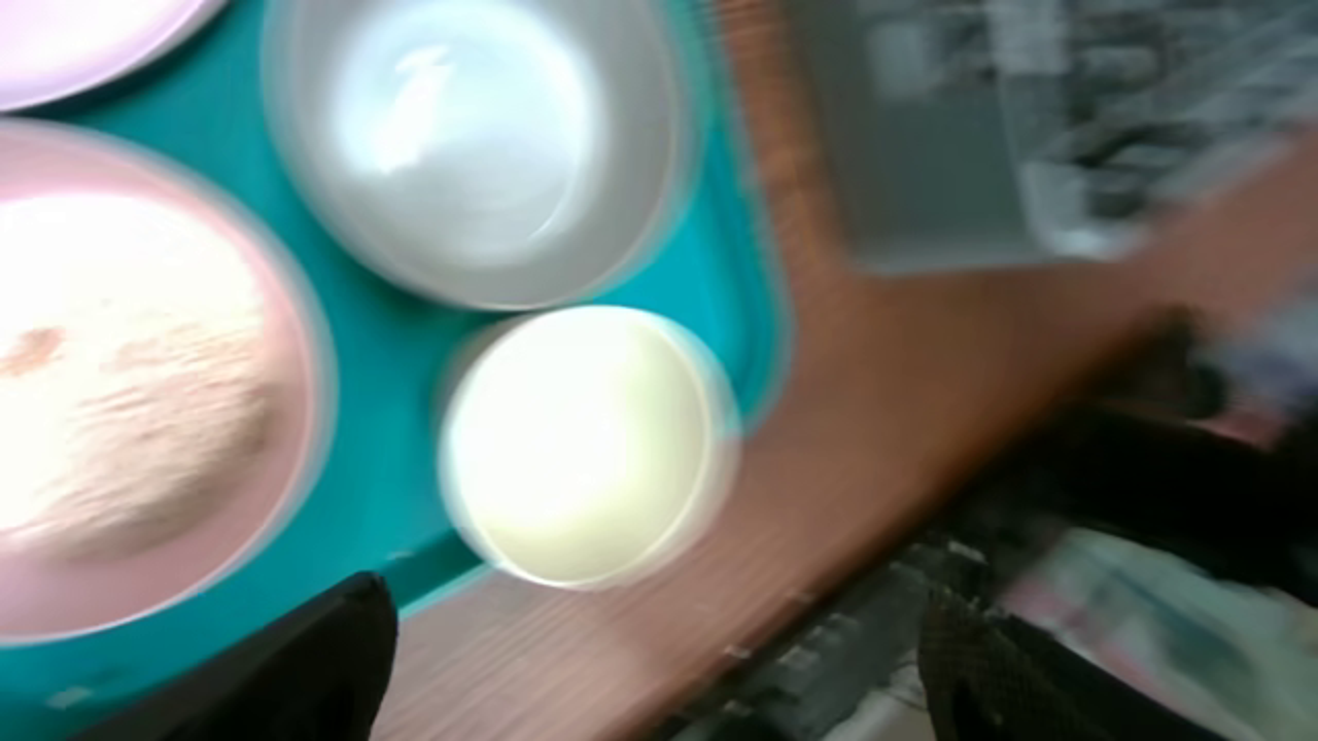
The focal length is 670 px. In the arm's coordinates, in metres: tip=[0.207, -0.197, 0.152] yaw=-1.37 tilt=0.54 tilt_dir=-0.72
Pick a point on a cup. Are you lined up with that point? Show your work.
Cup: pixel (587, 445)
Where the gripper would land: (507, 453)
Error right in the picture ≈ 0.024 m
Error up in the picture ≈ -0.001 m
Picture right, in the arm's axes = (cos(yaw), sin(yaw)) = (cos(-1.37), sin(-1.37)) = (0.199, -0.980)
Picture up, in the arm's axes = (-sin(yaw), cos(yaw)) = (0.980, 0.199)
Move = error right × picture right + error up × picture up = 0.024 × (0.199, -0.980) + (-0.001) × (0.980, 0.199) = (0.004, -0.024) m
Target = tip + move = (0.207, -0.197) + (0.004, -0.024) = (0.211, -0.221) m
Distance to move = √(0.004² + (-0.024)²) = 0.024 m
Lined up (within 0.02 m)? 0.024 ≥ 0.02, so no
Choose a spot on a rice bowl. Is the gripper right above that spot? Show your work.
Rice bowl: pixel (124, 412)
Where the gripper would land: (507, 453)
Error right in the picture ≈ -0.095 m
Error up in the picture ≈ 0.008 m
Picture right, in the arm's axes = (cos(yaw), sin(yaw)) = (cos(-1.37), sin(-1.37)) = (0.199, -0.980)
Picture up, in the arm's axes = (-sin(yaw), cos(yaw)) = (0.980, 0.199)
Move = error right × picture right + error up × picture up = -0.095 × (0.199, -0.980) + 0.008 × (0.980, 0.199) = (-0.011, 0.095) m
Target = tip + move = (0.207, -0.197) + (-0.011, 0.095) = (0.196, -0.102) m
Distance to move = √((-0.011)² + 0.095²) = 0.096 m
Lined up (within 0.02 m)? 0.096 ≥ 0.02, so no
